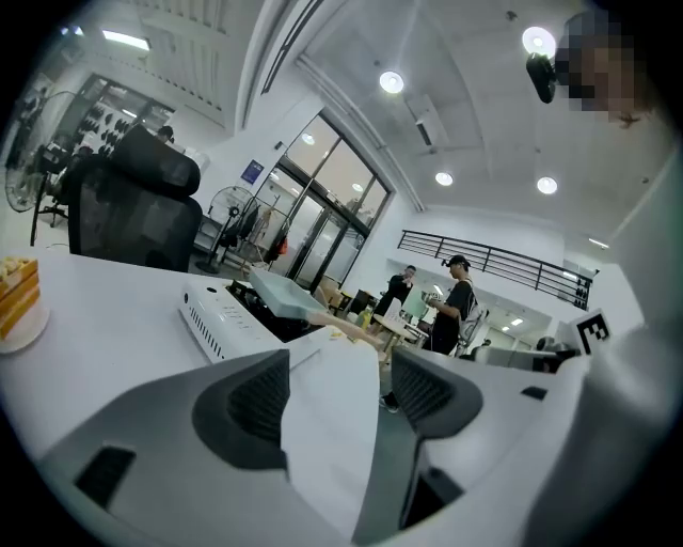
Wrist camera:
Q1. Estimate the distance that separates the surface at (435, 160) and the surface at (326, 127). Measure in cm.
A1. 332.6 cm

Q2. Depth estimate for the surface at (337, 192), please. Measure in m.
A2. 4.265 m

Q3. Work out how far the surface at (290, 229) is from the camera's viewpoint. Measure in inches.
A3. 147.0 in

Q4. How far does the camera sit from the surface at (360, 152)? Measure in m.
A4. 4.181 m

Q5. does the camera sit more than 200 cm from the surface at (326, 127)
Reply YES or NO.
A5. YES

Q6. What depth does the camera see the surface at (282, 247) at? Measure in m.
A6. 3.230 m

